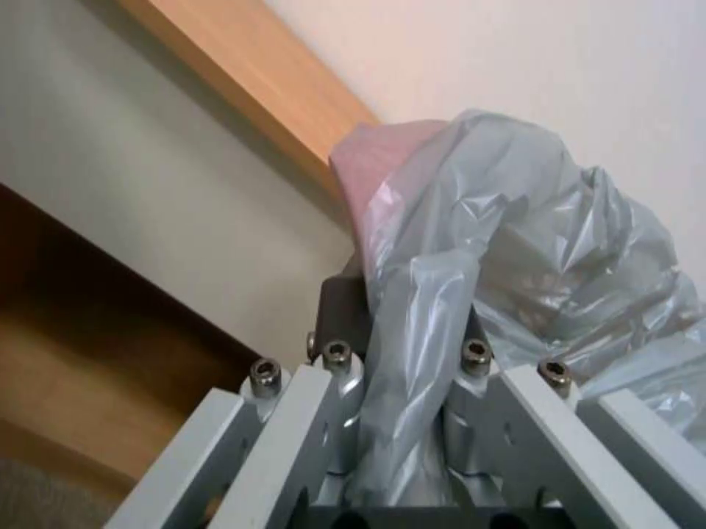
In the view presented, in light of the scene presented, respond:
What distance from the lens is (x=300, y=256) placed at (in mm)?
296

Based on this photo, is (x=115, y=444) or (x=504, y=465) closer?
(x=504, y=465)

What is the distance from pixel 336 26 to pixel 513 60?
0.276 metres

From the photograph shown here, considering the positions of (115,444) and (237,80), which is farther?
(115,444)

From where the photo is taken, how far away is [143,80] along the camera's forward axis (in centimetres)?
23.9

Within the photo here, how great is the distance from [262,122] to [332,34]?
0.343 metres

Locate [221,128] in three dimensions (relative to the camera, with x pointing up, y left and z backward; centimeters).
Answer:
(7.2, 9.3, -25.3)

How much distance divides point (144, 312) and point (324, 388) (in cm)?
55.8

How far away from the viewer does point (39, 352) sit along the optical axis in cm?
42.7

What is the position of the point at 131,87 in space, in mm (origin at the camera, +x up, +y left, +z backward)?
(90, 150, -241)

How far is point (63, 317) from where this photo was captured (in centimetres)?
46.6

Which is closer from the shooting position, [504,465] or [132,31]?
[504,465]

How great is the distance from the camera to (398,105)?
0.574 m

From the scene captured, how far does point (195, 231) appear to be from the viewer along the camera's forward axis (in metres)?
0.284

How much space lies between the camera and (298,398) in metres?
0.080

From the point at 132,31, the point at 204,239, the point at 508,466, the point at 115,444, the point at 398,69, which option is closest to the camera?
the point at 508,466

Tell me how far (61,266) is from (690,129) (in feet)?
3.285

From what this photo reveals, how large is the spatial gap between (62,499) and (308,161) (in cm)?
43.4

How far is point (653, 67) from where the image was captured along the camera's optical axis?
1.861 ft

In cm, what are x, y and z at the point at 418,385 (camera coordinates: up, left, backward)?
(-2.3, -1.6, -9.0)

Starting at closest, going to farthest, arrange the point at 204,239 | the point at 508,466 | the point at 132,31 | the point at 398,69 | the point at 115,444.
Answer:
the point at 508,466 < the point at 132,31 < the point at 204,239 < the point at 115,444 < the point at 398,69

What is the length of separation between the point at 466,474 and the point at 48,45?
30.1cm

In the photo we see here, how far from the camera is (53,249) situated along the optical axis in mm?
490
